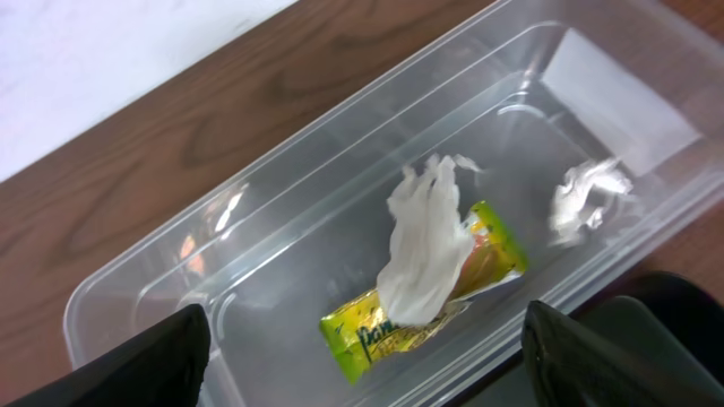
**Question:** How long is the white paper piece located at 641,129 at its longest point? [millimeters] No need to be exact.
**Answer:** 89

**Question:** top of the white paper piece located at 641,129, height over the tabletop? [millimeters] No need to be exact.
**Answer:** 78

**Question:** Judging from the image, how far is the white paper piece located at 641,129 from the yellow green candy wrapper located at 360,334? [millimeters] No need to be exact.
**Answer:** 197

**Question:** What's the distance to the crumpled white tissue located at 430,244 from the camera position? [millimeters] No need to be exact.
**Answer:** 201

